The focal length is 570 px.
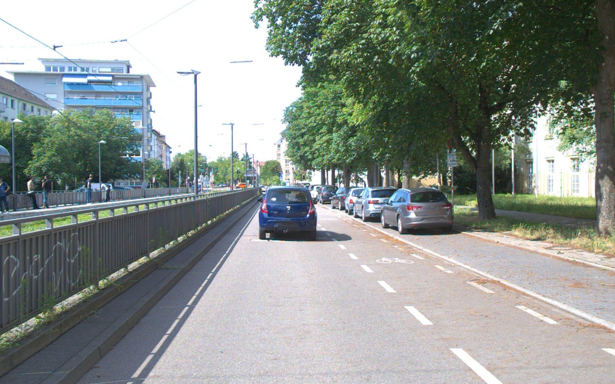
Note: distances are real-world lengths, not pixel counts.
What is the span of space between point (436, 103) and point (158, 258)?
1383 centimetres

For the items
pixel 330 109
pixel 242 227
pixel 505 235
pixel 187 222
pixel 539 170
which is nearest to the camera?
pixel 187 222

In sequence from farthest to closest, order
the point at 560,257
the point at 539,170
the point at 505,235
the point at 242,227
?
the point at 539,170, the point at 242,227, the point at 505,235, the point at 560,257

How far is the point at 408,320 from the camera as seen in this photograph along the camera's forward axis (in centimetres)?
672

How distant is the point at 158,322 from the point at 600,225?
11705mm

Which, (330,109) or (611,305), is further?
(330,109)

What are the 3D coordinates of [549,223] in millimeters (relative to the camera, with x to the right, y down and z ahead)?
(7912, 993, 18637)

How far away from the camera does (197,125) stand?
17.2 meters

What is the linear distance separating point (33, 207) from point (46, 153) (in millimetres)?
28106

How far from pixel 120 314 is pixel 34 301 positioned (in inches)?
53.3

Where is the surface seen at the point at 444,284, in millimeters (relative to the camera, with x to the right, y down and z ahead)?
(2188, 1412, 9134)

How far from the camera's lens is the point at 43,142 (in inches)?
2278

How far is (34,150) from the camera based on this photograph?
64351 millimetres

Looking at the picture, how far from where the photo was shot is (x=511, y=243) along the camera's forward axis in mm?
14581

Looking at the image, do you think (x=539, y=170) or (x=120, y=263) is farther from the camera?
(x=539, y=170)

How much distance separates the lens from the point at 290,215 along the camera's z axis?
15.9m

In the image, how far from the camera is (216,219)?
2087 centimetres

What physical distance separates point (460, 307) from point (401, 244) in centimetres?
807

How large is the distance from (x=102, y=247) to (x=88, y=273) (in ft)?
2.20

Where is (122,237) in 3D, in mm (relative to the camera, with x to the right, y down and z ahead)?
(-2614, 614, 8109)

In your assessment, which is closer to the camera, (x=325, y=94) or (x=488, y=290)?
(x=488, y=290)

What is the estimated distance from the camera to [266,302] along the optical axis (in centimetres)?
779

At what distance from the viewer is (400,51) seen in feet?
50.0
